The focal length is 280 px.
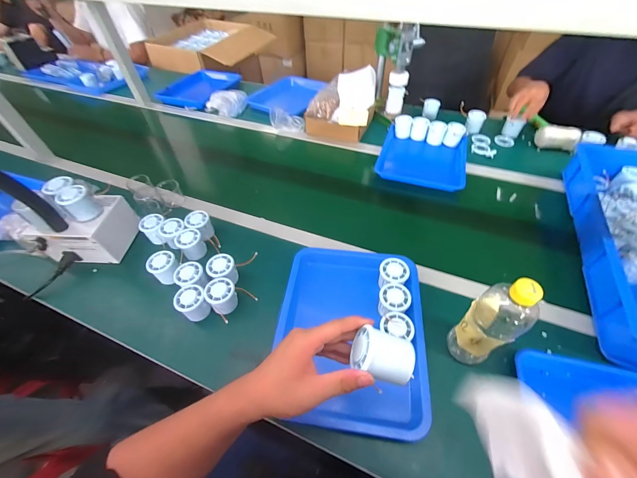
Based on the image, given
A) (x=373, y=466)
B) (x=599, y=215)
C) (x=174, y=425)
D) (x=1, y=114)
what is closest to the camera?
(x=174, y=425)

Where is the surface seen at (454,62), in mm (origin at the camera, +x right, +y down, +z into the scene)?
(548, -713, 1120)

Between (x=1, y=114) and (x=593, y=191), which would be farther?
(x=1, y=114)

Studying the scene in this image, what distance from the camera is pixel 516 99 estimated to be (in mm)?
882

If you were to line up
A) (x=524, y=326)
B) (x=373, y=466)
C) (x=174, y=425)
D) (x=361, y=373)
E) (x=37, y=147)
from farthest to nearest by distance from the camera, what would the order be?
(x=37, y=147) → (x=373, y=466) → (x=524, y=326) → (x=174, y=425) → (x=361, y=373)

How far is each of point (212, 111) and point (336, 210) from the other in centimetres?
66.7

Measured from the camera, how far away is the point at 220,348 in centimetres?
55.9

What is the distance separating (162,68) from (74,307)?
1.508 meters

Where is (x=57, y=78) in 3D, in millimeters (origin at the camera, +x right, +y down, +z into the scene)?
(-1334, -821, 1414)

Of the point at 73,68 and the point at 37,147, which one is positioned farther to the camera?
the point at 73,68

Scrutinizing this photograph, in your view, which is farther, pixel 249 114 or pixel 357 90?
pixel 249 114

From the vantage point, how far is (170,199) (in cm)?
78.3

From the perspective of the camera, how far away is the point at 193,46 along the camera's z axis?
1.641 meters

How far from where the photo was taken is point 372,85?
982mm

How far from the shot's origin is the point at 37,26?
155.4cm

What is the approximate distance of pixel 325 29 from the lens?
90.08 inches

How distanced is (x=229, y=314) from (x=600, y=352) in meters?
0.691

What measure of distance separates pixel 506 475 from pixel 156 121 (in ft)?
5.411

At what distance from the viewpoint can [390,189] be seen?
1230 millimetres

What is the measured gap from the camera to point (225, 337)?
0.565 metres

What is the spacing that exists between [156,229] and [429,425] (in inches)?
26.42

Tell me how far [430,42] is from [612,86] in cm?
65.6

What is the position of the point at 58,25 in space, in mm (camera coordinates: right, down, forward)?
(-1465, -1200, 1559)
